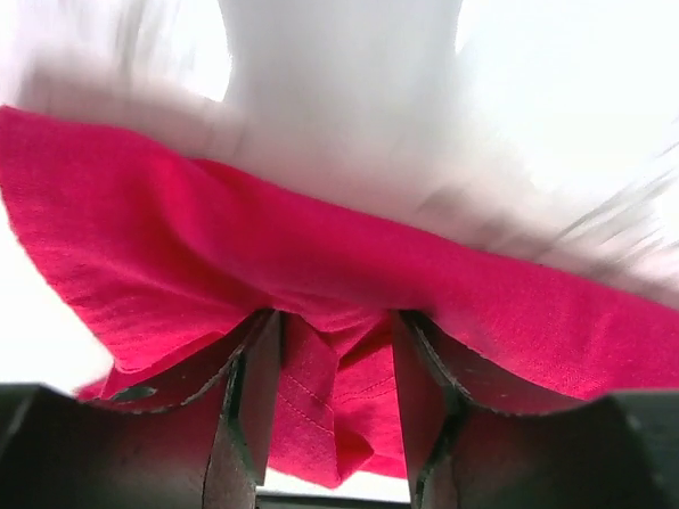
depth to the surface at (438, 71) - 92 mm.
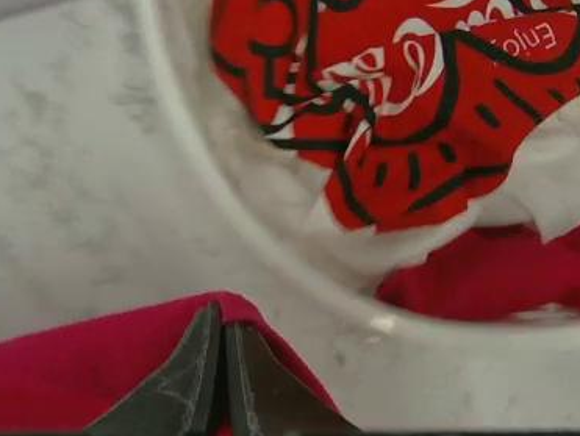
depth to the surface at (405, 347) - 443 mm.
